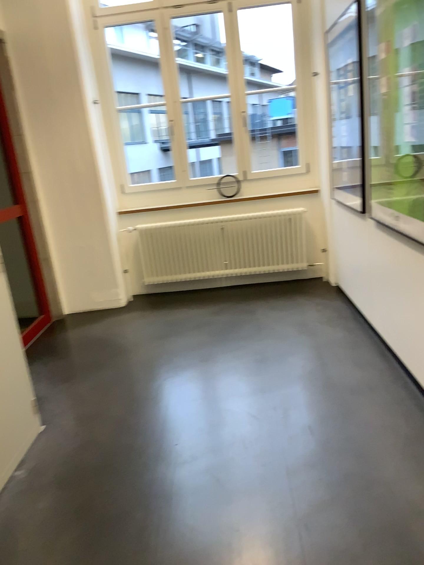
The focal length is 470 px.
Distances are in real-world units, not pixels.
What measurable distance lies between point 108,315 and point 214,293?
41.0 inches

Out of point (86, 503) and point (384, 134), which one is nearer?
point (86, 503)

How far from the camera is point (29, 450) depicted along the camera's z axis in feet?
7.81

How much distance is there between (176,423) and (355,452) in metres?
0.92

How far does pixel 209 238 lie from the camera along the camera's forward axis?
14.9 feet

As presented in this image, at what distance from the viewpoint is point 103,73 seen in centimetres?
441

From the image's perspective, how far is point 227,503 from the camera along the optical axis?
1904 mm

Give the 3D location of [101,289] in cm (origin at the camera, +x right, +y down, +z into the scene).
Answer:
(-105, 12, 451)

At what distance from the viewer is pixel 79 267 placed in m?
4.38

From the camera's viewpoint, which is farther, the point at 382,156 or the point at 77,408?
the point at 77,408

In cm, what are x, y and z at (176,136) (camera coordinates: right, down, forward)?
(-33, -135, 455)

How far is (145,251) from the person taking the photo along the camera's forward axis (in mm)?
4559

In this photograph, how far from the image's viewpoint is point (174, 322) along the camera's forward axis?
400cm

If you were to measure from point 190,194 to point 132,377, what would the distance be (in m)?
2.23

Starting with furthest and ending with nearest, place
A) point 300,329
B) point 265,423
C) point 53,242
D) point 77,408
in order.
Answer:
point 53,242
point 300,329
point 77,408
point 265,423

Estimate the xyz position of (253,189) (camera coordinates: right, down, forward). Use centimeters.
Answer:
(42, -85, 462)

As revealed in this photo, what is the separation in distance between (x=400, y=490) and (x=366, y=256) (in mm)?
1601

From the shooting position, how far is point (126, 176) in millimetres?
4691

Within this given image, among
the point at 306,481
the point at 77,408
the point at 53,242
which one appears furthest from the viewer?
the point at 53,242

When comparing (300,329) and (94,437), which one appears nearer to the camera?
(94,437)

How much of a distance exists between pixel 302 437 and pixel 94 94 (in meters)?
3.54

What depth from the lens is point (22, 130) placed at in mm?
3986

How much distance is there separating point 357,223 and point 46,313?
2751 mm
